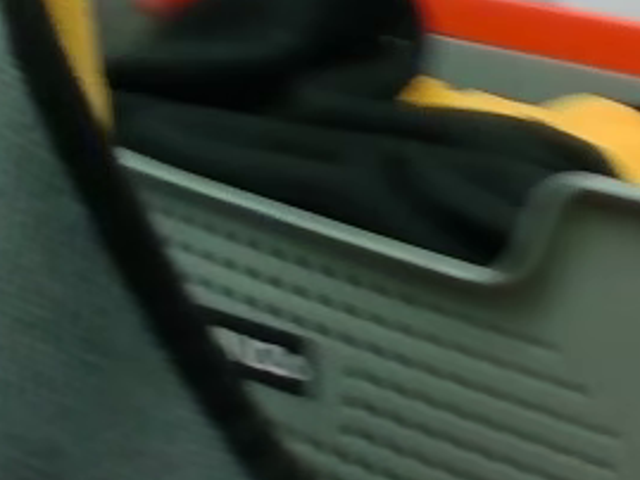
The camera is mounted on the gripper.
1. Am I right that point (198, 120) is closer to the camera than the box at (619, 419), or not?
no
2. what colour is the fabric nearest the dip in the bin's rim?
black
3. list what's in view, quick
A grey-green ribbed plastic bin with a small label, black and yellow fabric-like items in it, a red-orange strip behind, and a grey surface with a black edge at the left.
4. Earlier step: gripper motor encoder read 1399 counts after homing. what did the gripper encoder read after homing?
It read 1399 counts after homing.
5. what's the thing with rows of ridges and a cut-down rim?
a plastic storage bin
